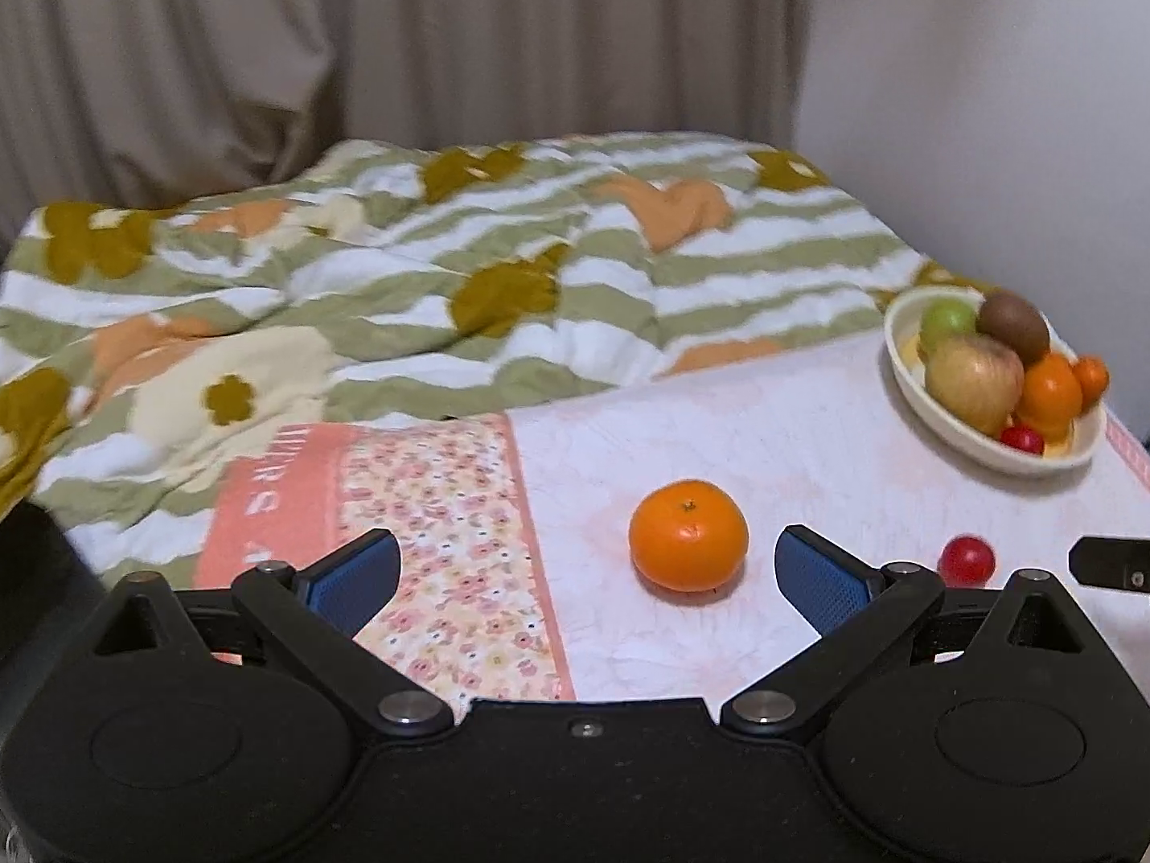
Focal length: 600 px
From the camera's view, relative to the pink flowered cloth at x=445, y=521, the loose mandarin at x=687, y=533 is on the right.
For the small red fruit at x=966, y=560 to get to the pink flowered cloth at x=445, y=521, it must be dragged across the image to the left.
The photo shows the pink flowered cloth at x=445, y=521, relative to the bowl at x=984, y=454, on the left.
